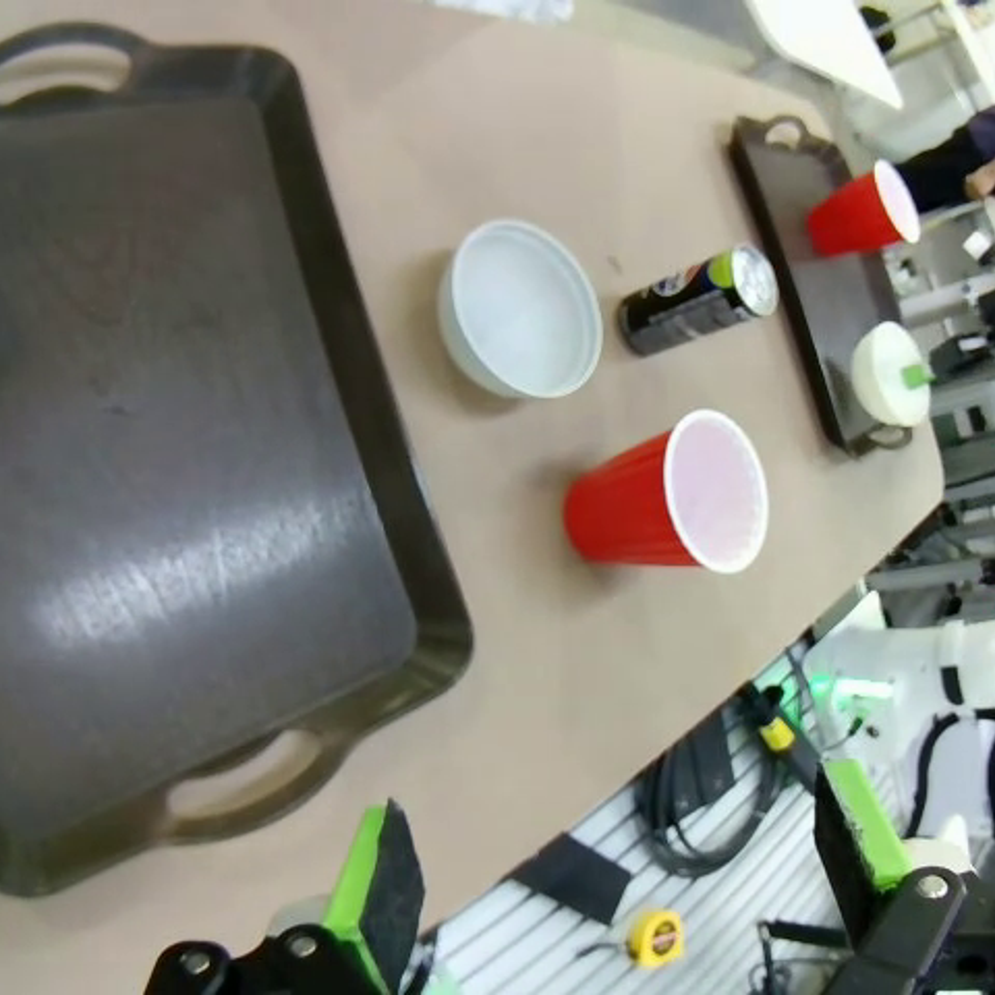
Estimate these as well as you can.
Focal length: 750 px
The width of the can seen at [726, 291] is 0.047 m.
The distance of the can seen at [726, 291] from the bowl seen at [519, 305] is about 0.137 m.
